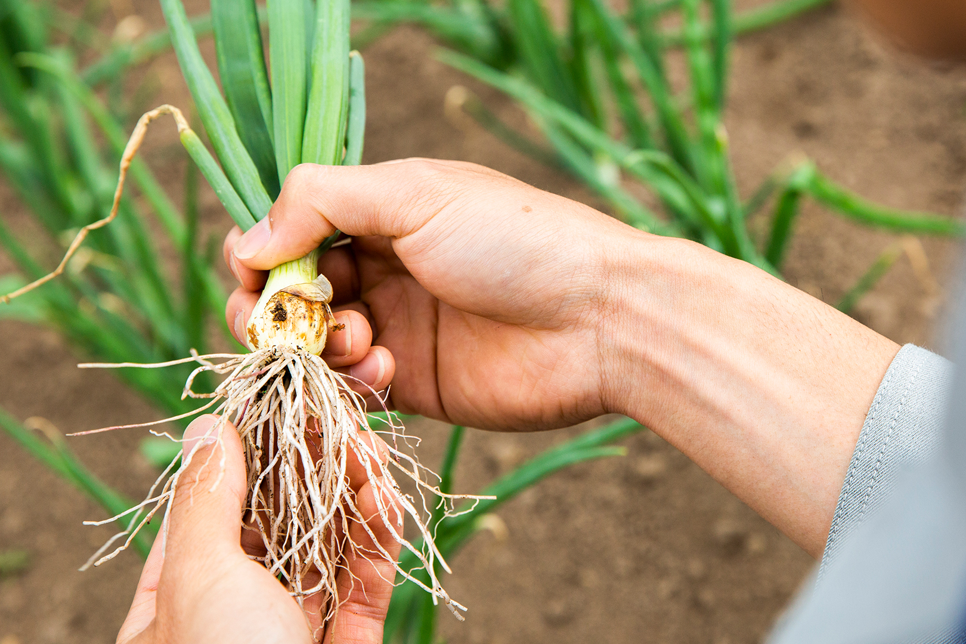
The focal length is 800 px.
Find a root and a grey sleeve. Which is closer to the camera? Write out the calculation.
Root: at (310, 470), depth ~ 30.4 cm
Grey sleeve: at (891, 439), depth ~ 27.6 cm
Compare the depths: 27.6 < 30.4
Closer to the camera: grey sleeve
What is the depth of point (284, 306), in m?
0.31
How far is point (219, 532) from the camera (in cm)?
25.3
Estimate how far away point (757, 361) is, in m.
0.31
